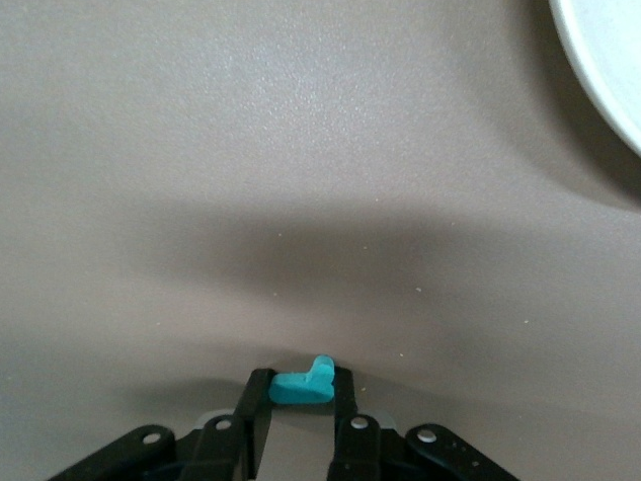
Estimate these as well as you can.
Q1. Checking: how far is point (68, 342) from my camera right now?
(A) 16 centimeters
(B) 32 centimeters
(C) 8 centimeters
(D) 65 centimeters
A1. A

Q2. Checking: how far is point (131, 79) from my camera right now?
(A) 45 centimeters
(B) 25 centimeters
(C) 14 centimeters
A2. C

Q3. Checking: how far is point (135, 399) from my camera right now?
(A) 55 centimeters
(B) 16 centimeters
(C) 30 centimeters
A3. B

